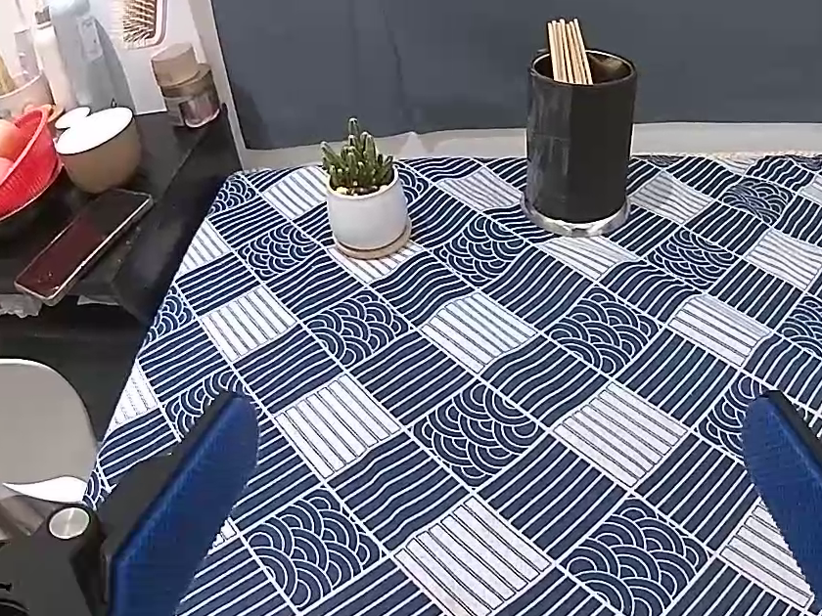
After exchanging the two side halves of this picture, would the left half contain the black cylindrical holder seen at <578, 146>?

yes

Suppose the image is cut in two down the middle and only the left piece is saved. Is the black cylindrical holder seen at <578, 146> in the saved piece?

no

